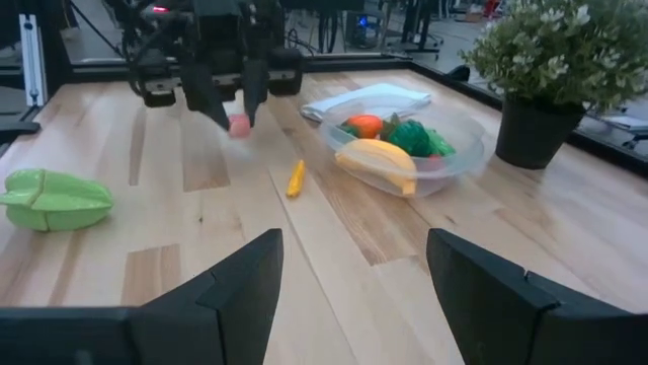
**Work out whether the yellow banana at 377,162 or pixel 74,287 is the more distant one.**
the yellow banana at 377,162

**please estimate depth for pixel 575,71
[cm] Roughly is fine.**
31 cm

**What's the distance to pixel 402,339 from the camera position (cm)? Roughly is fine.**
21 cm

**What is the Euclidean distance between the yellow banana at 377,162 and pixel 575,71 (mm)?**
210 mm

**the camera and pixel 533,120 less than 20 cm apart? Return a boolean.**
false

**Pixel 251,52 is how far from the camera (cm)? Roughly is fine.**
38 cm

